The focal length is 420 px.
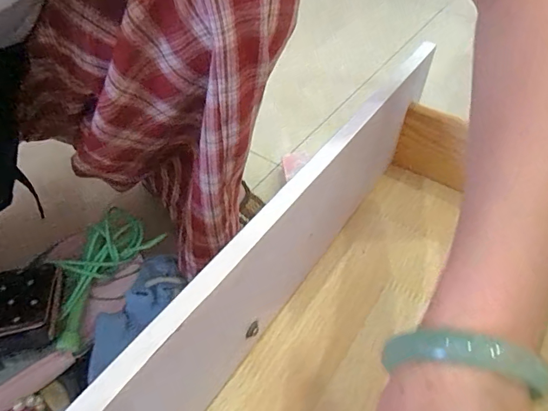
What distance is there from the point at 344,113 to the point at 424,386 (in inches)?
25.78

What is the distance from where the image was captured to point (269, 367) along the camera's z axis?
28.1 cm

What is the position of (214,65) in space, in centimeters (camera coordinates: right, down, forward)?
(-3.2, -7.5, 22.5)

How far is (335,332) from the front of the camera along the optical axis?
0.982 feet

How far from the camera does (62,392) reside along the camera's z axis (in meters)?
0.401

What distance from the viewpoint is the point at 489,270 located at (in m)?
0.162

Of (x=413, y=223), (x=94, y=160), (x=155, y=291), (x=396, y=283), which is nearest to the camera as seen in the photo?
(x=94, y=160)

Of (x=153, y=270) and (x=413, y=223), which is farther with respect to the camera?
(x=153, y=270)

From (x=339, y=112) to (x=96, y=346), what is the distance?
56.3 centimetres

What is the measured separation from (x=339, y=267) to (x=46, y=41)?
26.3 cm

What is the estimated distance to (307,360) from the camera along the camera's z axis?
0.931ft

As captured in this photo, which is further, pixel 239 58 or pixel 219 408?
pixel 219 408

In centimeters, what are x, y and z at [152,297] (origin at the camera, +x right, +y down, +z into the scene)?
(-11.6, 8.8, 40.4)

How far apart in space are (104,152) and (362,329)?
0.220 meters

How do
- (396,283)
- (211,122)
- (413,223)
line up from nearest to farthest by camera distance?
(211,122) < (396,283) < (413,223)

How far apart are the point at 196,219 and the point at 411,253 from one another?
181 millimetres

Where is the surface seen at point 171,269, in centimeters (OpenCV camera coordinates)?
(-11.0, 6.9, 45.4)

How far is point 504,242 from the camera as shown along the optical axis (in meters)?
0.162

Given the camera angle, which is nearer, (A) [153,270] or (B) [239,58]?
(B) [239,58]

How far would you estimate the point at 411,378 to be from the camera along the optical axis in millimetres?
159

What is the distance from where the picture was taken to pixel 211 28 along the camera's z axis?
0.687 ft

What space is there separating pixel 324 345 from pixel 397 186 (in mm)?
180

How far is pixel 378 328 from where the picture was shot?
11.89 inches
